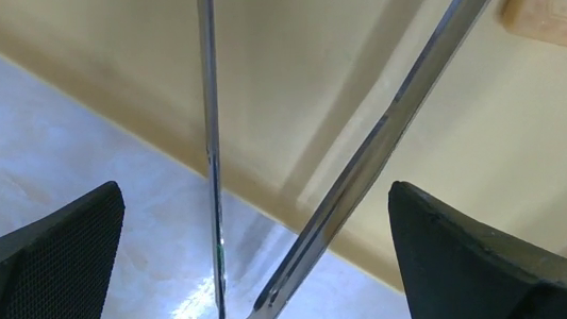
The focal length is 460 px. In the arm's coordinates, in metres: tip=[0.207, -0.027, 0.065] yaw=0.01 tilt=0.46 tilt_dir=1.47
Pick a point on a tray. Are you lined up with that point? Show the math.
Tray: pixel (550, 144)
Where the gripper would land: (249, 131)
Error right in the image ≈ 0.133 m
Error up in the image ≈ -0.007 m
Image right, in the arm's axes = (cos(yaw), sin(yaw)) = (cos(0.01), sin(0.01)) = (1.000, 0.010)
Image up, in the arm's axes = (-sin(yaw), cos(yaw)) = (-0.010, 1.000)
Move = error right × image right + error up × image up = 0.133 × (1.000, 0.010) + (-0.007) × (-0.010, 1.000) = (0.133, -0.006) m
New position = tip + move = (0.207, -0.027) + (0.133, -0.006) = (0.340, -0.033) m
Length of the move = √(0.133² + (-0.006)²) = 0.133 m
Lined up (within 0.02 m)? 0.133 ≥ 0.02, so no
